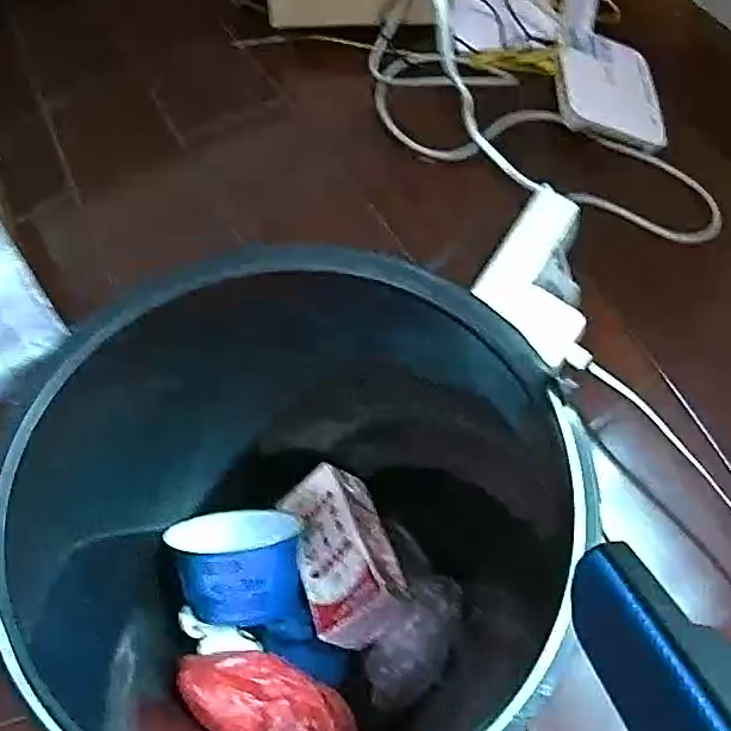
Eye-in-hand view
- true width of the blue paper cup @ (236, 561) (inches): 2.7
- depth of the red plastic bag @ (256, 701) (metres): 0.348
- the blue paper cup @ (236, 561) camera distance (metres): 0.408
